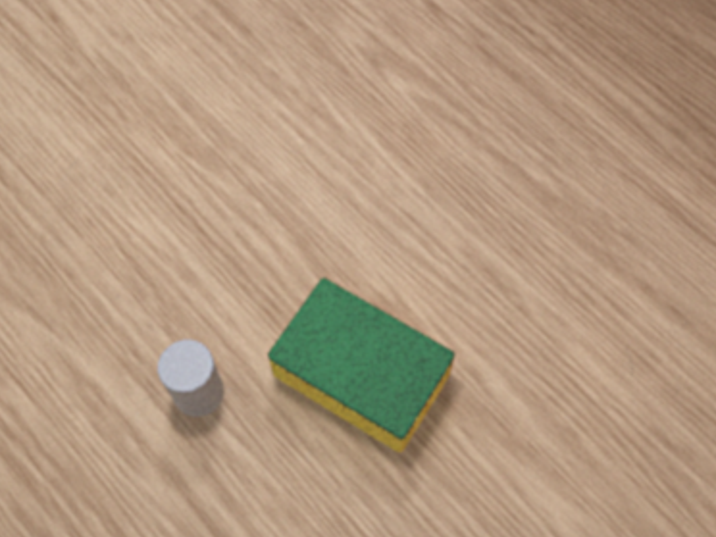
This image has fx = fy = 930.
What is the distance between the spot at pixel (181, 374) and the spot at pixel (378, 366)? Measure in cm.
11.1

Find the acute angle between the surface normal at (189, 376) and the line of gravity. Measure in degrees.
1

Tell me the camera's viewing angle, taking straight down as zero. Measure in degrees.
26

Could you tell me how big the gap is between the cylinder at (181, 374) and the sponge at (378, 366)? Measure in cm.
3.0

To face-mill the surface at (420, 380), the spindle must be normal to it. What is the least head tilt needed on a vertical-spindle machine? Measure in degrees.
0

